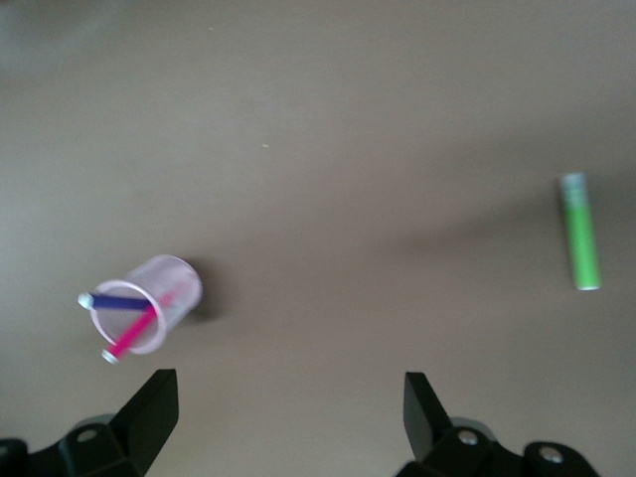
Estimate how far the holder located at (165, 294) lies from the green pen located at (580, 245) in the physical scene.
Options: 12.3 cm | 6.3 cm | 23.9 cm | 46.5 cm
46.5 cm
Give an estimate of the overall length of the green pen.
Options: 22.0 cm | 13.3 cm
13.3 cm
